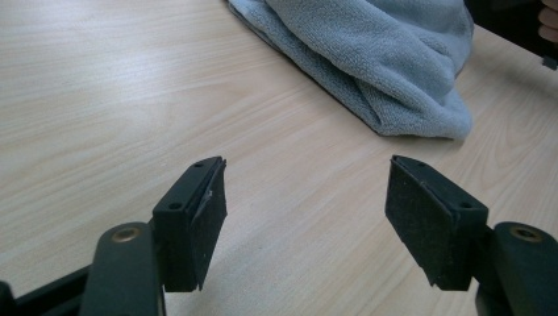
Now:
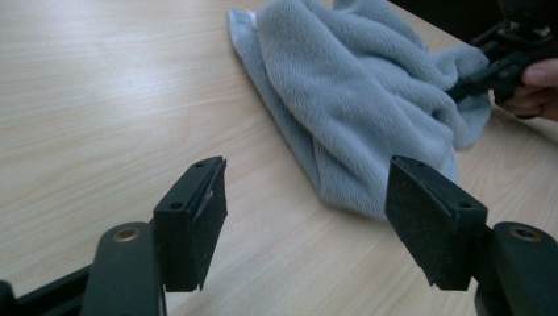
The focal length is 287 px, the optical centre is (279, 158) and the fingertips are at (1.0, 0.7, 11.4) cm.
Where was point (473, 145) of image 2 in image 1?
[473, 125]
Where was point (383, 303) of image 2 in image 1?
[379, 291]
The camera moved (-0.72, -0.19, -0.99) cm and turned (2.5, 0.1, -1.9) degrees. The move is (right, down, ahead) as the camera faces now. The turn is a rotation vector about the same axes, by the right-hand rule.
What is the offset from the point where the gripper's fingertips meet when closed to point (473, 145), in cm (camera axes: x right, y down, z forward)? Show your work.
Match in image 1: (473, 125)
Lens distortion: small
Without the rotation = (473, 125) rotated by (-2.5, -0.1, 1.9) degrees = (472, 144)
Shift in x = 472 - 473 = -1 px, too small to triangulate
Depth by eye ≈ 29.5 cm
Right of the camera ≈ 20.2 cm
Down from the camera ≈ -1.3 cm
From the fingertips = (right, down, depth) - fingertips = (20.2, -1.3, 29.5) - (1.0, 0.7, 11.4) = (19.2, -2.0, 18.1) cm
Would the fingertips close on that exact spot? no
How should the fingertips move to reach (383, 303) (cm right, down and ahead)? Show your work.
Match in image 1: (379, 291)
Lens distortion: small
Without the rotation = (379, 291) rotated by (-2.5, -0.1, 1.9) degrees = (376, 310)
Shift in x = 376 - 383 = -7 px, too small to triangulate
Depth by eye ≈ 15.7 cm
Right of the camera = (x - centre x) * depth / focal length = (383 - 279) * 15.7 / 287 = 5.7 cm
Down from the camera = (y - centre y) * depth / focal length = (303 - 158) * 15.7 / 287 = 7.9 cm
From the fingertips = (right, down, depth) - fingertips = (5.7, 7.9, 15.7) - (1.0, 0.7, 11.4) = (4.7, 7.2, 4.3) cm
Would the fingertips close on that exact spot? no
